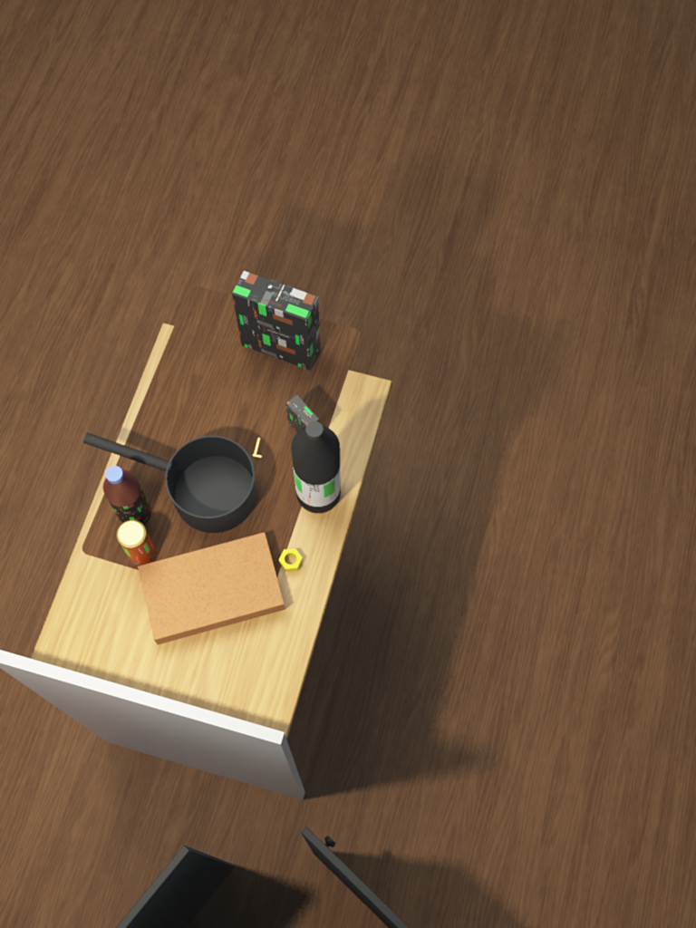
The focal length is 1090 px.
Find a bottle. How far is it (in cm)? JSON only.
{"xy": [316, 468], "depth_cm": 193.3}
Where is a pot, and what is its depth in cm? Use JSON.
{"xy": [201, 479], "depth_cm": 217.3}
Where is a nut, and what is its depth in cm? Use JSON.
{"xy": [288, 554], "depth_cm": 210.5}
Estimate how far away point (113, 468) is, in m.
1.961
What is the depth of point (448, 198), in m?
3.436
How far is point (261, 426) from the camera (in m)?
2.222
